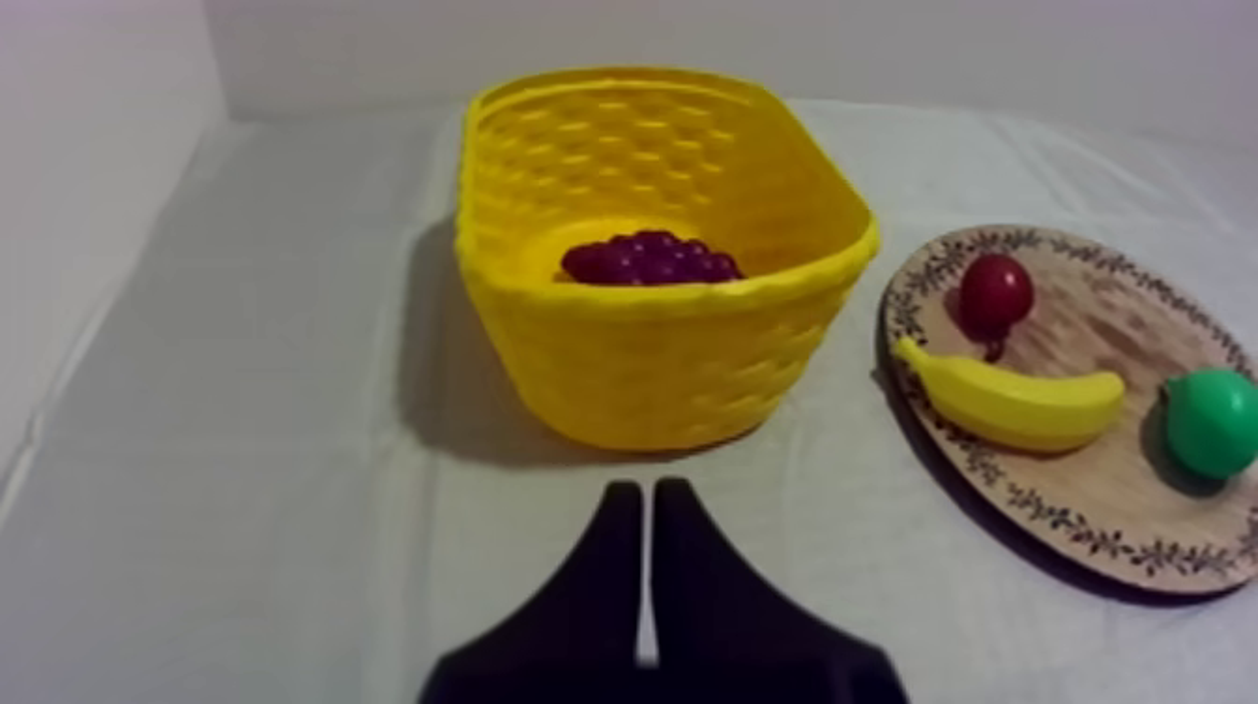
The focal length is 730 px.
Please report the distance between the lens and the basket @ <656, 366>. 0.302 metres
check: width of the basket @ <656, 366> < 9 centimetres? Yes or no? No
